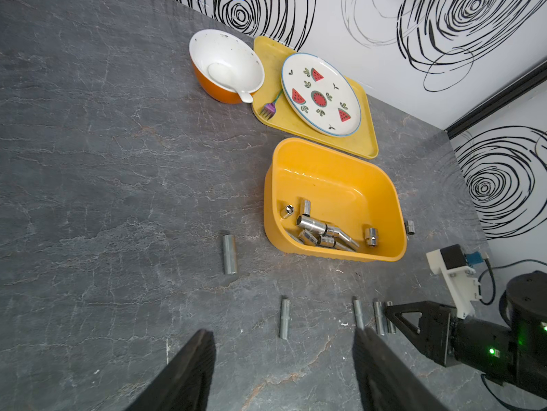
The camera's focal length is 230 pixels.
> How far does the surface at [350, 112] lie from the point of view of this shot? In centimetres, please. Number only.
52.8
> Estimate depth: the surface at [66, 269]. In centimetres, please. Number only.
24.0
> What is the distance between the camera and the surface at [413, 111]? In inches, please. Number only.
27.9
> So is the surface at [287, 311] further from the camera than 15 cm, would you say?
Yes.
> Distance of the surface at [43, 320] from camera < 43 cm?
Yes.
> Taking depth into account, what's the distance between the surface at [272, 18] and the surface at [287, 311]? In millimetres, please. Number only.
543
